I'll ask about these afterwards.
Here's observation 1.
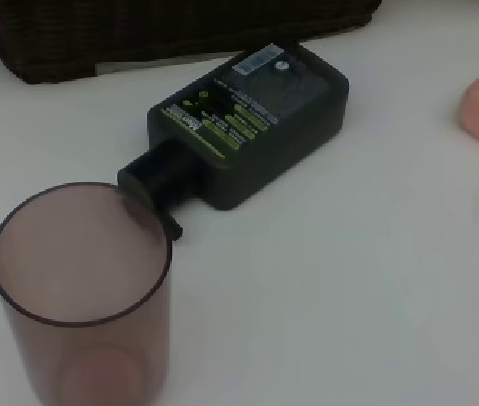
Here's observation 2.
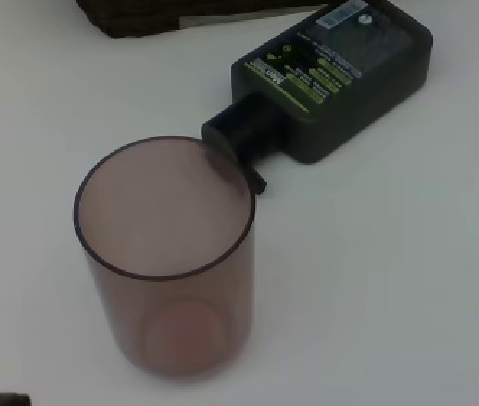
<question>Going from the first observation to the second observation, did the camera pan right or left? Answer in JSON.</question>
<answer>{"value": "left"}</answer>
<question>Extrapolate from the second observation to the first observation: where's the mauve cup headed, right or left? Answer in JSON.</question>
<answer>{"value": "left"}</answer>
